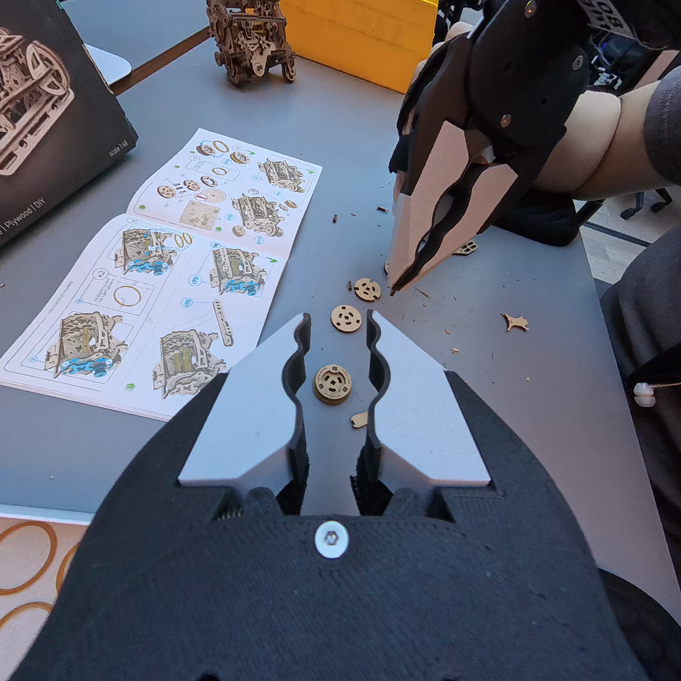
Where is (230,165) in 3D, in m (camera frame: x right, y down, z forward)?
(-0.116, -0.183, 0.299)

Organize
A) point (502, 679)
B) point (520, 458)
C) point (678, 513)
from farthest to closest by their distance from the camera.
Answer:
point (678, 513), point (520, 458), point (502, 679)

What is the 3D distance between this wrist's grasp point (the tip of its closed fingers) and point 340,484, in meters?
0.108

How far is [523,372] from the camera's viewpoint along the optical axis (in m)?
0.250

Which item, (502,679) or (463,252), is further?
(463,252)

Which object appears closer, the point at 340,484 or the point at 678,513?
the point at 340,484

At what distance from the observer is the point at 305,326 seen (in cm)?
12.2

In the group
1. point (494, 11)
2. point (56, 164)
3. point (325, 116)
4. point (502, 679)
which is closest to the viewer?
point (502, 679)

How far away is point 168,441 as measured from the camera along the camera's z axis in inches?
2.85

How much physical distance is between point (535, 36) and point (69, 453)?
0.329 meters

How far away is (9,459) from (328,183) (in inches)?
13.14

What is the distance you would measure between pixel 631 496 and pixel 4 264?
48.8cm

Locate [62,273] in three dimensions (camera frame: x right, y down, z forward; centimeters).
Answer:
(-20.1, -4.8, 20.7)

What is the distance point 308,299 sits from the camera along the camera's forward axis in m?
0.241

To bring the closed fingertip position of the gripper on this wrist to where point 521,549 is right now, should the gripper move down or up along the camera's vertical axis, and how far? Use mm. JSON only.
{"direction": "down", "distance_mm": 52}

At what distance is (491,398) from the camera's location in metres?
0.232

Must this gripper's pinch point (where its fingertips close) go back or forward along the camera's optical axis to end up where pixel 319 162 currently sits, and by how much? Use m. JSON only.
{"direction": "forward", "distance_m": 0.182}

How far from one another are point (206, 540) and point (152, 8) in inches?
27.69

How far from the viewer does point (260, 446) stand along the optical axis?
0.231ft

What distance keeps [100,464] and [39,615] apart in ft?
0.207

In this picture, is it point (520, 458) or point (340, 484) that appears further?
point (340, 484)

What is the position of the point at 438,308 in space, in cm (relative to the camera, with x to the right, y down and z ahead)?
(9.1, -3.0, 26.6)

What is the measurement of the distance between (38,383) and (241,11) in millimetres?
475

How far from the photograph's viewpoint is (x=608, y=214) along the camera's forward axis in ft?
6.566

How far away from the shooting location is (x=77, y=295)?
200 millimetres

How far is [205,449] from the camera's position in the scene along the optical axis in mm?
70

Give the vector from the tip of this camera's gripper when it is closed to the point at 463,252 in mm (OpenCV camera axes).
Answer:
(132, -80, 153)
